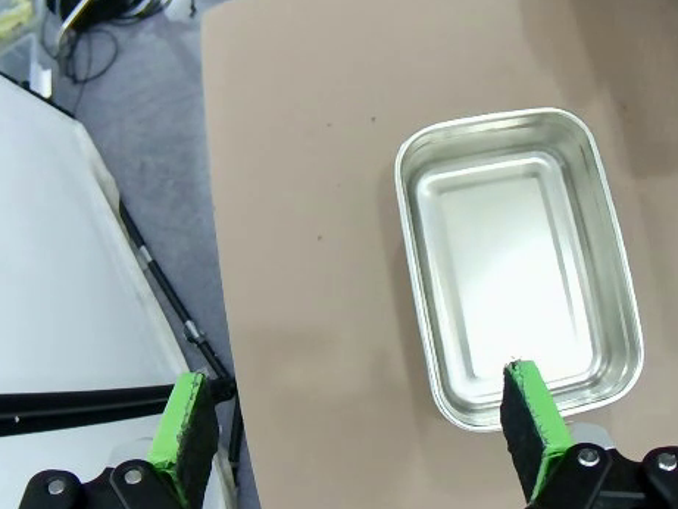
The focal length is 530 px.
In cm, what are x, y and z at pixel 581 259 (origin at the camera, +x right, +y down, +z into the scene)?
(16.4, 0.4, 33.6)

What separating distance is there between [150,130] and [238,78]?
124.5 centimetres

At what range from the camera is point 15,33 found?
1526 millimetres

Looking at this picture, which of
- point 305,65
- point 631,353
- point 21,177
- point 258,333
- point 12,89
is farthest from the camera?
point 12,89

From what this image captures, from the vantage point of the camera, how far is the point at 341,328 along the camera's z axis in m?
0.360

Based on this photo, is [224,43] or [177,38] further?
[177,38]

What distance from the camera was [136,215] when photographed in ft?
4.896

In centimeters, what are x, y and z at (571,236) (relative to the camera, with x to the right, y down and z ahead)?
(15.9, -1.2, 34.1)

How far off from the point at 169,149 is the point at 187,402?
4.907ft

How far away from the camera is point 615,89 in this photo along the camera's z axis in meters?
0.355

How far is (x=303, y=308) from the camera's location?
367mm

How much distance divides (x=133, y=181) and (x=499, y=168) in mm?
1374

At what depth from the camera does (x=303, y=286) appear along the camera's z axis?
0.370 metres

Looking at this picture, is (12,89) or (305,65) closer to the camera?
(305,65)

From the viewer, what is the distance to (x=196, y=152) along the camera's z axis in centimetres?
148.1

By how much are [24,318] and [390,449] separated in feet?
2.515

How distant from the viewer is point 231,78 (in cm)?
41.1

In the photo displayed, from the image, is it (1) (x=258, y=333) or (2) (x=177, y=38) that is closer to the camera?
(1) (x=258, y=333)

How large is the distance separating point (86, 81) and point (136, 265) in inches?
27.89

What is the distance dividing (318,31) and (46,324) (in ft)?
2.532

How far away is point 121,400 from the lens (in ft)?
2.361

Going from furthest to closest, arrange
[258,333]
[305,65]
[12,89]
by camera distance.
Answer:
[12,89] → [305,65] → [258,333]

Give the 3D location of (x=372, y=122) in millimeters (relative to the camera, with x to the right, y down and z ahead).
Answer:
(24, -96, 382)
